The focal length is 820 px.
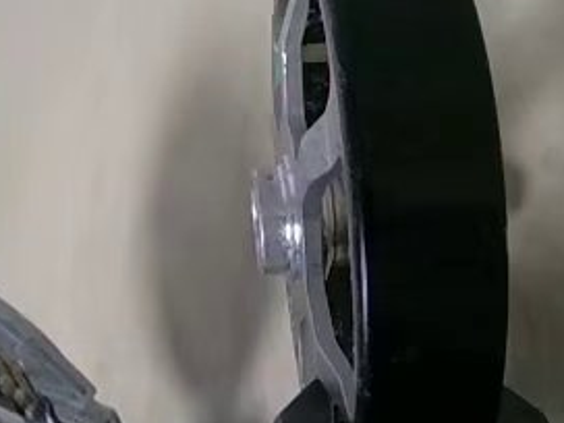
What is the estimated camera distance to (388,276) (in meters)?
0.068

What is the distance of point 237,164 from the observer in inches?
8.24

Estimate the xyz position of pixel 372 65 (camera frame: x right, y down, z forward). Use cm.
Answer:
(0.8, -1.3, 7.2)

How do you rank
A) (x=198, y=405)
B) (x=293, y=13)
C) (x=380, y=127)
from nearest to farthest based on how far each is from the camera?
(x=380, y=127) < (x=293, y=13) < (x=198, y=405)

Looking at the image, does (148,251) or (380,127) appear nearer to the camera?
(380,127)

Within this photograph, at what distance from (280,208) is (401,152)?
1.75 inches

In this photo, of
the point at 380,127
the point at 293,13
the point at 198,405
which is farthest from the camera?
the point at 198,405

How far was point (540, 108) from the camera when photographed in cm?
12.0

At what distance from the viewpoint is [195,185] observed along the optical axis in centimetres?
23.1

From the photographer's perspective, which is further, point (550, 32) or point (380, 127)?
point (550, 32)

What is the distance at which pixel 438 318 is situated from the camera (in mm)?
70

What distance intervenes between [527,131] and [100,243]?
0.706ft

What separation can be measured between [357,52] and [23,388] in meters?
0.141

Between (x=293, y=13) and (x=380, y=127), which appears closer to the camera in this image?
(x=380, y=127)

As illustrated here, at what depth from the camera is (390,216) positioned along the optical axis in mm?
68

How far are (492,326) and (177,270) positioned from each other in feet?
0.589

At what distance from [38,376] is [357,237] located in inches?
5.33

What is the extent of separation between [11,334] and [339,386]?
115 mm

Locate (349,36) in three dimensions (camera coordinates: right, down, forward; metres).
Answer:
(0.006, -0.015, 0.074)

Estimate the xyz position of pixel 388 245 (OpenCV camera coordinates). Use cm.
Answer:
(0.9, 0.3, 6.8)

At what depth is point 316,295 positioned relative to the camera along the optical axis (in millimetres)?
103

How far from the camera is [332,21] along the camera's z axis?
0.076 meters

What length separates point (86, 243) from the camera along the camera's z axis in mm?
324
